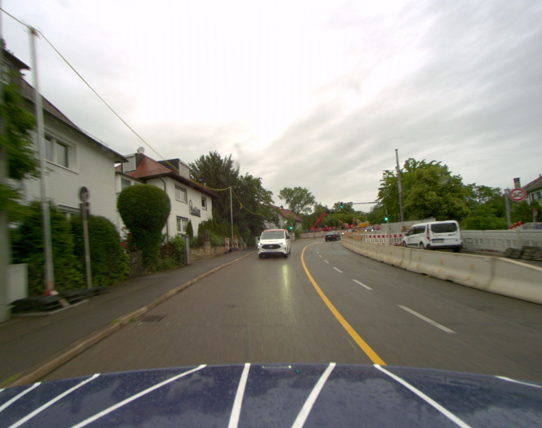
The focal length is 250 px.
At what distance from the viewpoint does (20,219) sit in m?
4.25

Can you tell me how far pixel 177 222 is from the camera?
19.9 meters

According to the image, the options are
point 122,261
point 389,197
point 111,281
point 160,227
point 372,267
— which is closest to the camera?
point 111,281

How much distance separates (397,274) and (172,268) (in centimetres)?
971

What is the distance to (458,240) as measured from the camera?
14494 millimetres

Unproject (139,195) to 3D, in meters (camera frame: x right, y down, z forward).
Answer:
(-5.14, -0.72, 9.44)

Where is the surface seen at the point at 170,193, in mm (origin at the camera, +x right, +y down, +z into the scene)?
(-7986, -1563, 19316)

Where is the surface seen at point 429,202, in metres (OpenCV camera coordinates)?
(15.75, -1.04, 27.33)

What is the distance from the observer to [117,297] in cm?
639

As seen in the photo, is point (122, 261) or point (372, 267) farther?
point (372, 267)

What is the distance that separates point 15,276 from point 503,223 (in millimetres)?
50671

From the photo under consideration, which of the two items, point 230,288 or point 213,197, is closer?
point 230,288

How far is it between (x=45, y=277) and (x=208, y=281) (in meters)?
4.91

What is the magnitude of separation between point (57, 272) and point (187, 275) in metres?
4.82

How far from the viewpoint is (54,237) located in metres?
5.82

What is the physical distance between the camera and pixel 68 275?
19.6ft

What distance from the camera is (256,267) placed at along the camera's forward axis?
1291cm

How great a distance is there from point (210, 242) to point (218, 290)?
1140 cm

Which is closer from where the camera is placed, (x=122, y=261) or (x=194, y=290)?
(x=194, y=290)

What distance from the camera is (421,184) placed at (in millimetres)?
29878

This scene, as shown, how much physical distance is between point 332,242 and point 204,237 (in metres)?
19.7

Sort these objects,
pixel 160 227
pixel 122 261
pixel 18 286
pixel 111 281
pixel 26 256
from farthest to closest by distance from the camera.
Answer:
pixel 160 227, pixel 122 261, pixel 111 281, pixel 26 256, pixel 18 286

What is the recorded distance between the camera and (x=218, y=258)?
1755 centimetres
